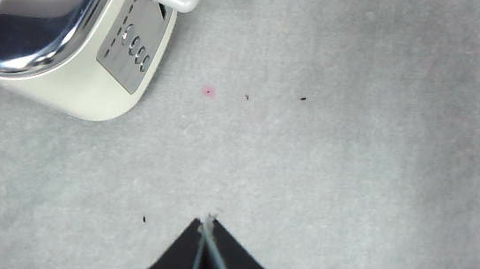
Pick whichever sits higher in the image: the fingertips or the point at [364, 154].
the point at [364, 154]
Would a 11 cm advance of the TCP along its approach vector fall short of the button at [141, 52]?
yes
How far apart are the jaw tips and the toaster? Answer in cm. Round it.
around 12 cm
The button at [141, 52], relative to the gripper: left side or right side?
left
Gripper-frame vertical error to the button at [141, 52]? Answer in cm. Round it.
4 cm up
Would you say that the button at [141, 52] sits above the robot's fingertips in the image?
yes
